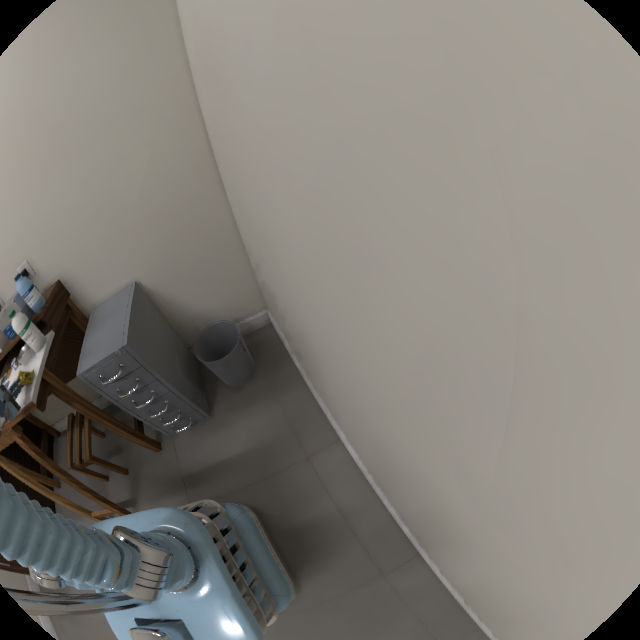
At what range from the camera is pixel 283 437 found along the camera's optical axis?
3.285 feet

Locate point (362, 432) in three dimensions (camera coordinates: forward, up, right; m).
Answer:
(0.534, -0.261, 0.099)

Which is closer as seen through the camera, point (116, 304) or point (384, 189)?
point (384, 189)

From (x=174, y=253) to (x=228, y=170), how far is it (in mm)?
508

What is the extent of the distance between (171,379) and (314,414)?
2.069 ft

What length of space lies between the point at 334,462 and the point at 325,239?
937 mm

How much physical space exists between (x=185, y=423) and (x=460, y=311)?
1272 millimetres

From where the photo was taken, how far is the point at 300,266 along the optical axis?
37.3 cm

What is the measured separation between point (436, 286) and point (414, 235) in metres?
0.031

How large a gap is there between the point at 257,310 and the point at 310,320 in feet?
3.088

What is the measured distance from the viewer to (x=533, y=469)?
0.305ft

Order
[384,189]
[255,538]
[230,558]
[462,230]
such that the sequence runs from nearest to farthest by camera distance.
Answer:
[462,230]
[384,189]
[230,558]
[255,538]

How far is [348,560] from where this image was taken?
24.41 inches

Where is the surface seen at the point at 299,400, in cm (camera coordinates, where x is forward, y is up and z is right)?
(111.1, -37.2, -9.5)

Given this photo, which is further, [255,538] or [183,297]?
[183,297]

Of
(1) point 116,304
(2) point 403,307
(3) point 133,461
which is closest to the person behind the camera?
(2) point 403,307

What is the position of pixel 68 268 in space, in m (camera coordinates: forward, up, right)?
(0.657, 0.218, -1.064)

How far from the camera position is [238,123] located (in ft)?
1.016

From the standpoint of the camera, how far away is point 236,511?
67.5cm

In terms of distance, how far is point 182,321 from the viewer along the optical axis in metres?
1.153

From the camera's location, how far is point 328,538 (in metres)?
0.692

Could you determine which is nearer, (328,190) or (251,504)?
(328,190)

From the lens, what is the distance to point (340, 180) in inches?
6.44
